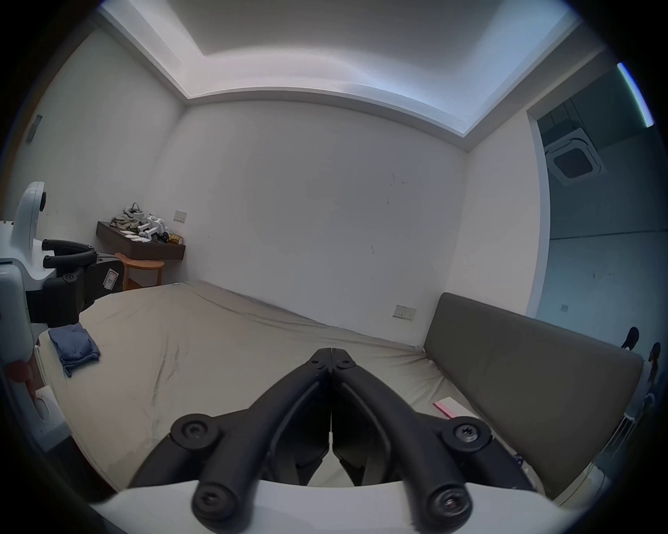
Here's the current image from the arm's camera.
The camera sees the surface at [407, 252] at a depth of 56.9 inches.
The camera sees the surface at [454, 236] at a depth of 56.3 inches.
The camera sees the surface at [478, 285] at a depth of 41.2 inches.
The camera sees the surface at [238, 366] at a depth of 25.8 inches.
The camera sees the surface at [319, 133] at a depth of 56.2 inches.
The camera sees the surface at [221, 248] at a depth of 58.2 inches.
